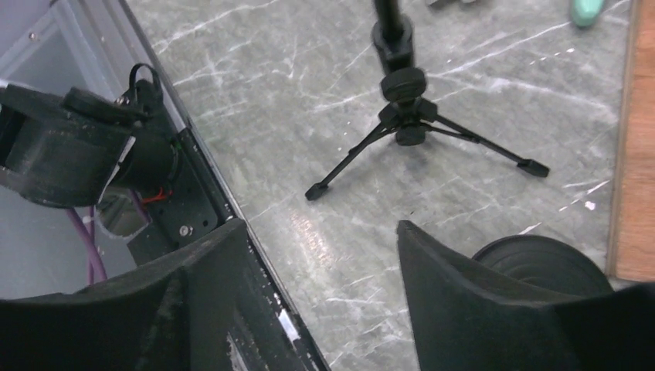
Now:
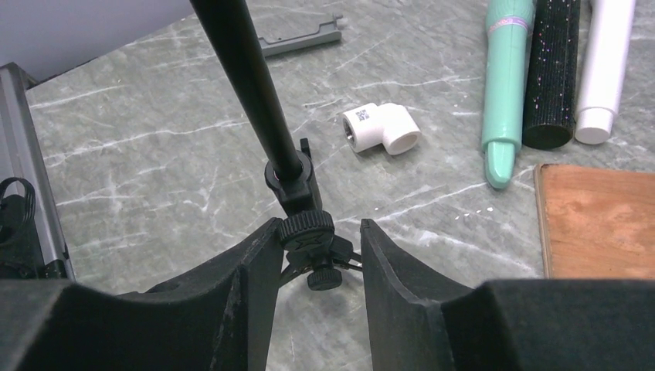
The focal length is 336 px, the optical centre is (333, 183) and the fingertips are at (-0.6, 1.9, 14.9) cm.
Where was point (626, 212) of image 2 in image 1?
out of view
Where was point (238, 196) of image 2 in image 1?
[318, 62]
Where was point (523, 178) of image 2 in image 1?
[616, 12]
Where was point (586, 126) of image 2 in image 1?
out of view
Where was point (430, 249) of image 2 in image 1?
[501, 95]
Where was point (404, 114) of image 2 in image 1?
out of view
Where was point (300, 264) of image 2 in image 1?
[389, 123]
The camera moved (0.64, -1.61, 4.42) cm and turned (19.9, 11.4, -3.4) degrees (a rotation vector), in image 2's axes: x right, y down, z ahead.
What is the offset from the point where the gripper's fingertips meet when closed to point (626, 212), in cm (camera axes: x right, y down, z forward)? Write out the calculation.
Match in image 1: out of view, so can't triangulate
Depth: about 25.9 cm
Right of the camera: about 22.9 cm
Down from the camera: about 2.3 cm
Offset = (right, down, depth) - fingertips = (22.9, 2.3, 25.9) - (-0.6, 1.9, 14.9) = (23.5, 0.4, 11.0) cm
Between the fingers? no
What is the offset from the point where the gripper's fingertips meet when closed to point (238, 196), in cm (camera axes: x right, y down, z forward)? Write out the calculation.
Match in image 1: (318, 62)
Lens distortion: small
Corrected for the turn = (318, 62) rotated by (-19.9, -11.4, 3.4) degrees = (256, 180)
Shift in x = 256 - 238 = 18 px
Pixels from centre = 256 - 333 = -77 px
Depth = (focal length * move right - pixels from centre * move ahead) / shift = (336 * 0.64 - (-77) * 4.42) / 18 = (215.04 - (-340.34)) / 18 = 555.38 / 18 = 30.9 cm
Right of the camera = (x - centre x) * depth / focal length = (238 - 333) * 30.9 / 336 = -8.7 cm
Down from the camera = (y - centre y) * depth / focal length = (196 - 183) * 30.9 / 336 = 1.2 cm
Offset = (right, down, depth) - fingertips = (-8.7, 1.2, 30.9) - (-0.6, 1.9, 14.9) = (-8.1, -0.7, 16.0) cm
Between the fingers? no
